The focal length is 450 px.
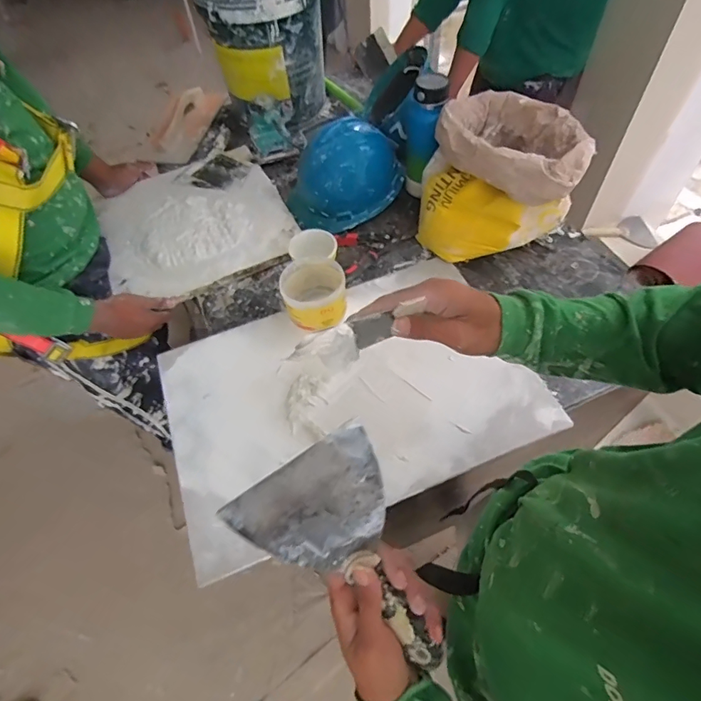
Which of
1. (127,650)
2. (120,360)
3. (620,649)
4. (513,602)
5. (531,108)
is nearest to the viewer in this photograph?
(620,649)

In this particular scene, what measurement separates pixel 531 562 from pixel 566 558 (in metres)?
0.05

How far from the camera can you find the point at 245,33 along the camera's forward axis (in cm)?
101.5

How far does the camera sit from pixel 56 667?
1230 millimetres

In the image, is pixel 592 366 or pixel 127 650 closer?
pixel 592 366

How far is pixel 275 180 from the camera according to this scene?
1106mm

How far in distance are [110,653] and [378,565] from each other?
129.7 cm

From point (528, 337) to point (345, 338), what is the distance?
6.58 inches

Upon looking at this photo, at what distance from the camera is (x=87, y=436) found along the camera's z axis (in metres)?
1.49

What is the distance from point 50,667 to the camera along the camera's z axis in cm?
123.2

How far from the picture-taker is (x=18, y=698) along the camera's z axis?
1214 mm

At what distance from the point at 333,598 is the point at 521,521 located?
0.19 metres

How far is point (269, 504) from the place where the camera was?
1.206ft

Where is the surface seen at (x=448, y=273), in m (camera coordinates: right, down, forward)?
(0.199, -0.155, 0.907)

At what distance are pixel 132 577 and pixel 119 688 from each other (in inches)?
10.51

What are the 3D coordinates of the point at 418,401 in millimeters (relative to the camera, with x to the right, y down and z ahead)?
(112, 84, 736)

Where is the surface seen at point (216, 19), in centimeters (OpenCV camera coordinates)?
(-29.9, -74.1, 100.1)

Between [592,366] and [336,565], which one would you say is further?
[592,366]

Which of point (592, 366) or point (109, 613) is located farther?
point (109, 613)

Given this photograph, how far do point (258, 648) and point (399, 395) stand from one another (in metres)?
0.96

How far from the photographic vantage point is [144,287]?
92.0 cm

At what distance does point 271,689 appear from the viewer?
1196 mm

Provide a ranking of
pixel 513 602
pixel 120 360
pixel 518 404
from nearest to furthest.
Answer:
pixel 513 602 → pixel 518 404 → pixel 120 360
